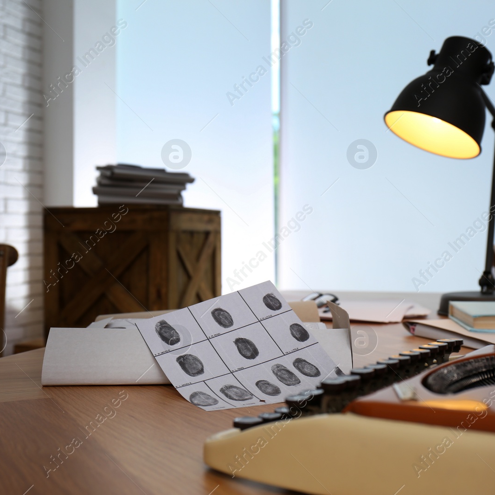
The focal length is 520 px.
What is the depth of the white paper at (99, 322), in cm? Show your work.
Edges: (86, 327), (112, 318)
Actual span: about 3.6 cm
Apparent span = sqrt((112 - 86)^2 + (327 - 318)^2) = 28 px
Distance = focal length * actual span / apparent span = 520 * 3.6 / 28 = 66.9 cm
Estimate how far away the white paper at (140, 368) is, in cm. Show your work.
Edges: (43, 356), (351, 356)
Actual span: about 32.6 cm
Apparent span = 351 - 43 = 308 px
Distance = focal length * actual span / apparent span = 520 * 32.6 / 308 = 55.0 cm
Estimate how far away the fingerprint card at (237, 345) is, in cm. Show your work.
Edges: (137, 323), (338, 370)
Actual span: about 21.9 cm
Apparent span = sqrt((338 - 137)^2 + (370 - 323)^2) = 206 px
Distance = focal length * actual span / apparent span = 520 * 21.9 / 206 = 55.3 cm
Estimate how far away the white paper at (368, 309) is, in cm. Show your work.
Edges: (319, 312), (429, 310)
Actual span: about 24.0 cm
Apparent span = sqrt((429 - 319)^2 + (312 - 310)^2) = 110 px
Distance = focal length * actual span / apparent span = 520 * 24.0 / 110 = 113.5 cm
